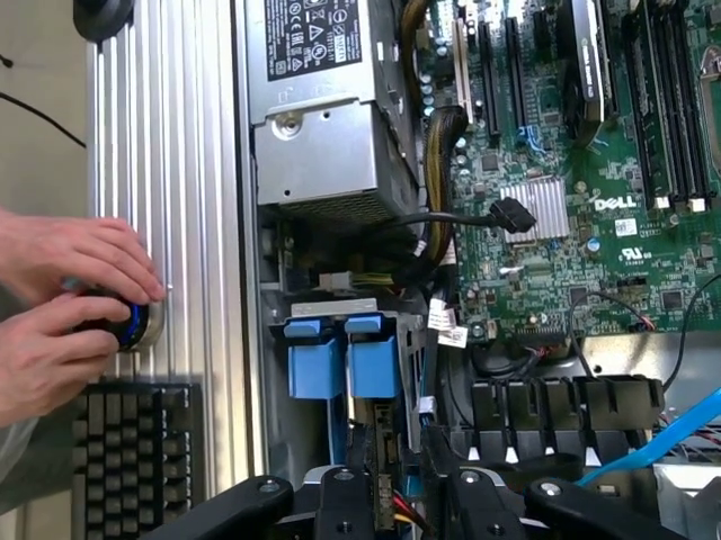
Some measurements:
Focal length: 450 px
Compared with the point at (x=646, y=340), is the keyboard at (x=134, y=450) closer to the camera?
no

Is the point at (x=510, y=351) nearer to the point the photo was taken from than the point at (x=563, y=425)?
no

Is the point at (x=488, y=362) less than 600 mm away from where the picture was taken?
yes

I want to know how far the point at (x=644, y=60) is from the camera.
approx. 295 mm

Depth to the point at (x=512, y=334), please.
approx. 327 mm

